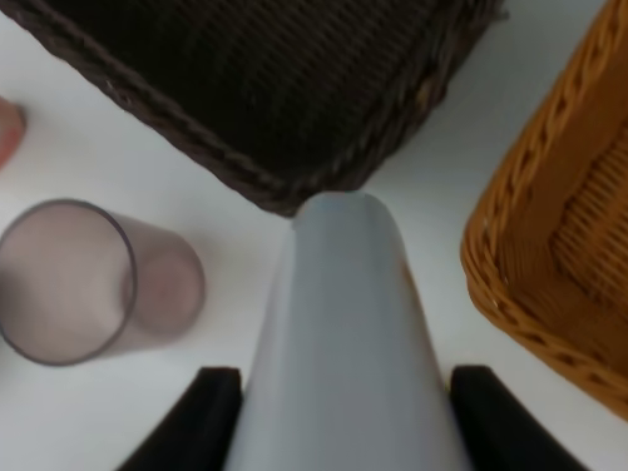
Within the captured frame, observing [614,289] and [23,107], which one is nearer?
[614,289]

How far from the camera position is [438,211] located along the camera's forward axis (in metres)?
0.39

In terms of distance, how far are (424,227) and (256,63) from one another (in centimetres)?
12.5

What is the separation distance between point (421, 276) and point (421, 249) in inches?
0.53

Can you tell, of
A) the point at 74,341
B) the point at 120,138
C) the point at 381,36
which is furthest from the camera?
the point at 120,138

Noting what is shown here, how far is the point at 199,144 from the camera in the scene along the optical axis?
0.991 feet

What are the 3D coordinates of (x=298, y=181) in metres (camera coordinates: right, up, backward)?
(-0.006, 0.021, -0.296)

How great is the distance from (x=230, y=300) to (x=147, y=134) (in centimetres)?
10.4

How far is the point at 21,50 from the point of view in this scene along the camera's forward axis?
0.44m

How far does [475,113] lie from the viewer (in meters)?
0.39

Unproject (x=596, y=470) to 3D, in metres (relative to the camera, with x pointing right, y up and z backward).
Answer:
(0.133, -0.111, -0.361)

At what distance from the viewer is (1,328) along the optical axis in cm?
31.9

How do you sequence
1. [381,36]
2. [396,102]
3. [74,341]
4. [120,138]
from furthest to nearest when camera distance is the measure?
[120,138]
[381,36]
[74,341]
[396,102]

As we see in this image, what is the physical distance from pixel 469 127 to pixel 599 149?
6.6cm

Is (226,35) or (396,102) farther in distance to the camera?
(226,35)

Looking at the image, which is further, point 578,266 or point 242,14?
point 242,14

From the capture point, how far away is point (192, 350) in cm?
40.8

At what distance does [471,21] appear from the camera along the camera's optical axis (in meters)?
0.29

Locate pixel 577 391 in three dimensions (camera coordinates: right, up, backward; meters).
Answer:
(0.127, -0.075, -0.367)

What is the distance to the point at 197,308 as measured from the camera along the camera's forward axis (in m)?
0.40

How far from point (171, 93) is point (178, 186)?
9.4cm

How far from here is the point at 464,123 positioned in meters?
0.39

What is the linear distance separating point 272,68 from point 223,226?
0.09 meters
